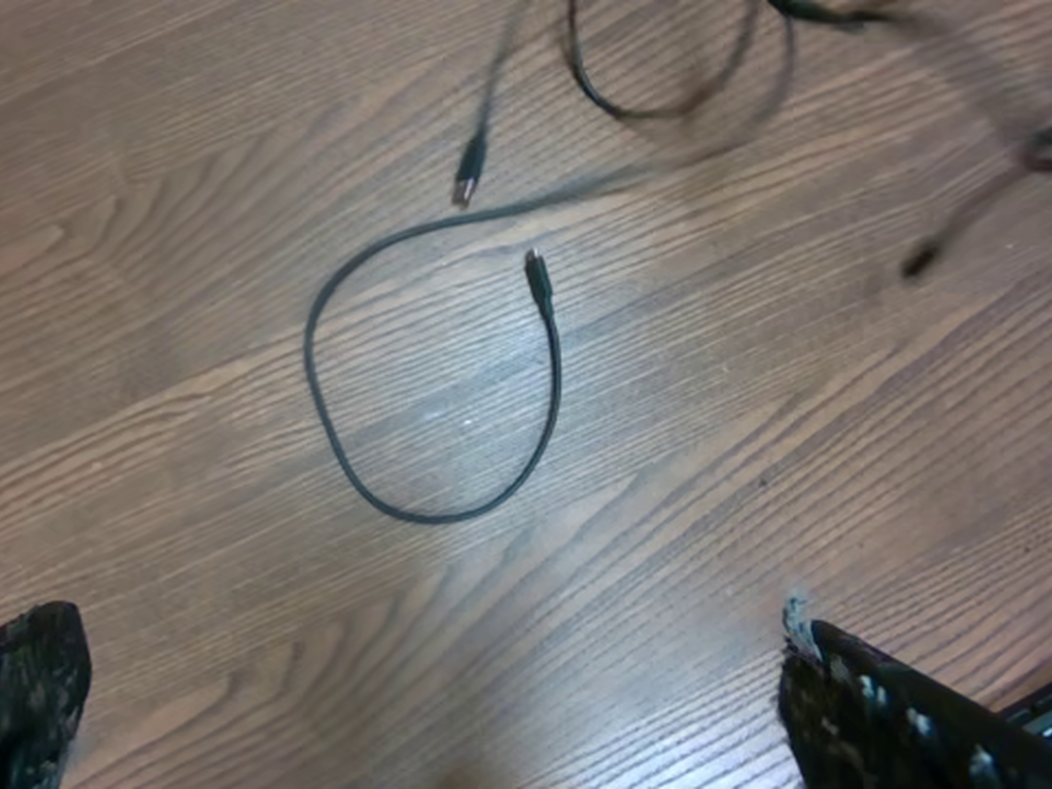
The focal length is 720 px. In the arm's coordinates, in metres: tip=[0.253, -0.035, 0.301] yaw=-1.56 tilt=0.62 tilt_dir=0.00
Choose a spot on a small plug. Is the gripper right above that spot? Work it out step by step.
Small plug: at (474, 154)
Spot straight below the gripper: (435, 547)
Offset right in the image ≈ 0.021 m
Offset up in the image ≈ 0.236 m
Image right, in the arm's axes = (cos(yaw), sin(yaw)) = (cos(-1.56), sin(-1.56)) = (0.011, -1.000)
Image up, in the arm's axes = (-sin(yaw), cos(yaw)) = (1.000, 0.011)
Move = offset right * image right + offset up * image up = 0.021 * (0.011, -1.000) + 0.236 * (1.000, 0.011) = (0.236, -0.018) m
Target = tip + move = (0.253, -0.035) + (0.236, -0.018) = (0.489, -0.053) m
Distance to move = sqrt(0.236^2 + (-0.018)^2) = 0.237 m
Lined up (within 0.02 m)? 0.237 >= 0.02, so no
